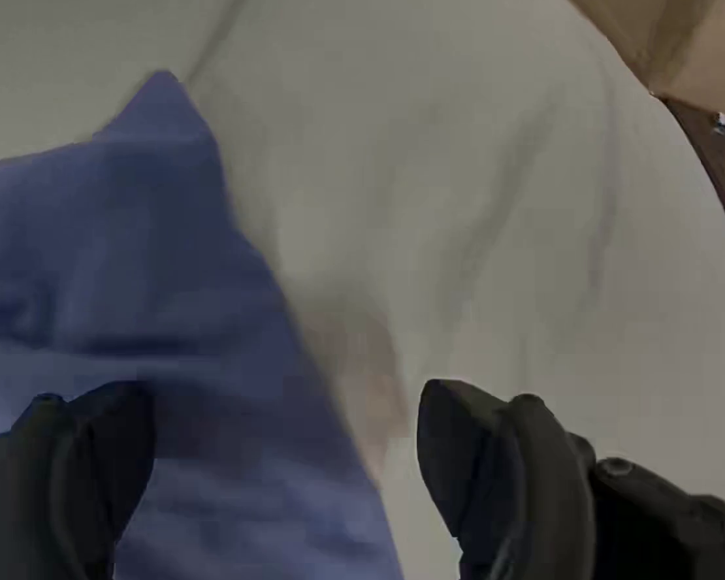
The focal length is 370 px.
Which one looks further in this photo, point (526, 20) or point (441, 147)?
point (526, 20)

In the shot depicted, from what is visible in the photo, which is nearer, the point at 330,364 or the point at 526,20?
the point at 330,364

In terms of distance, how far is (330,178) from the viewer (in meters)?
0.142

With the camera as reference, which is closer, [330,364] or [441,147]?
[330,364]

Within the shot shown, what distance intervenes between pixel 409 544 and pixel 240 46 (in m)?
0.232

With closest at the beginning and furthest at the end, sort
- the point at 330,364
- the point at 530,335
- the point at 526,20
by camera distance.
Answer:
the point at 330,364, the point at 530,335, the point at 526,20

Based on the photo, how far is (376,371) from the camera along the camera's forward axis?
0.126 meters

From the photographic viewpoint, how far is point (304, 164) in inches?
5.57

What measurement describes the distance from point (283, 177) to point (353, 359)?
0.242ft

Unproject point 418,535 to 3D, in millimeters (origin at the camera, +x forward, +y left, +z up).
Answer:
(114, -23, -86)

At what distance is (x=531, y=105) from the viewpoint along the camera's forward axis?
0.612 feet

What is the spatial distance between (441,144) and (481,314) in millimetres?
78

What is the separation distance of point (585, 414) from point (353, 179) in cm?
14.2

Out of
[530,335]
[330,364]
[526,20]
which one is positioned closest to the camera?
[330,364]

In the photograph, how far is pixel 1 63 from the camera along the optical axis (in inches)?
4.79

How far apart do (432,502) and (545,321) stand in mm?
83

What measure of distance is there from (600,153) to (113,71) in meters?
0.282

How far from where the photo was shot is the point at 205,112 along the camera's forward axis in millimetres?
139

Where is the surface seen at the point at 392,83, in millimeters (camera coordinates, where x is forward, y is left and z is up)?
(166, -19, 101)

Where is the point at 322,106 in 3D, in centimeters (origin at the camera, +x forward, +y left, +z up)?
(15.2, 1.6, 8.2)

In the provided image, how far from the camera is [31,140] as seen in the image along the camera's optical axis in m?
0.116

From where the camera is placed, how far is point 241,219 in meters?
0.130

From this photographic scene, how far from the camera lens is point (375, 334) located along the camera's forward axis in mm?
129
